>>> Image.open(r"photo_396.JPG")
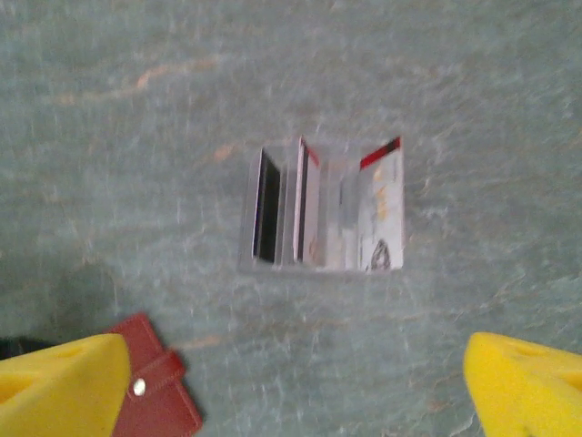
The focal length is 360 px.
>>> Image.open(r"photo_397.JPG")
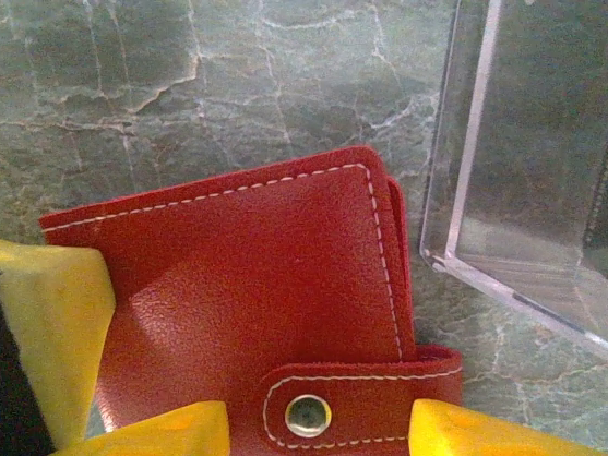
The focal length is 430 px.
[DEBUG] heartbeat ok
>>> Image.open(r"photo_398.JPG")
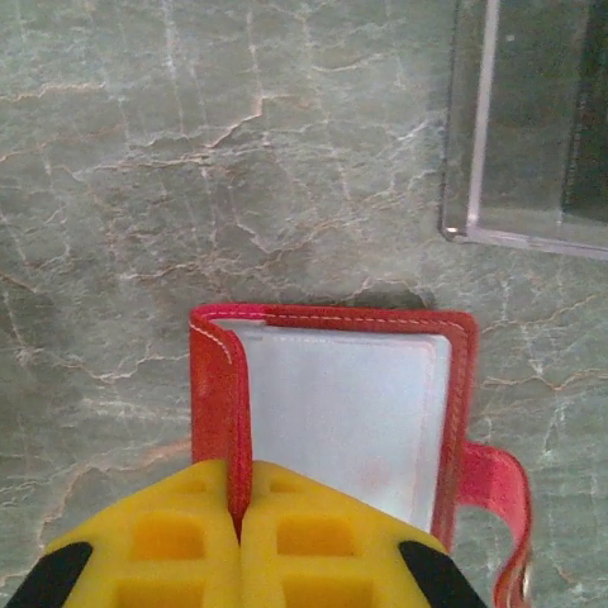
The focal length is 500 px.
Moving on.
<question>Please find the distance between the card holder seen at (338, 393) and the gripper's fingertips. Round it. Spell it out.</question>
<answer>six centimetres</answer>
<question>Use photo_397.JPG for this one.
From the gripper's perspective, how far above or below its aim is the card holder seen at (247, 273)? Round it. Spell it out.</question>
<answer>up: three centimetres</answer>
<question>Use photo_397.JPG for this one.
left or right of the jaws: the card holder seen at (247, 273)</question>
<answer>left</answer>
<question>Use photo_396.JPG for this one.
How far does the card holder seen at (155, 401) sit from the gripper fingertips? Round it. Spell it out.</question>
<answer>twenty-four centimetres</answer>
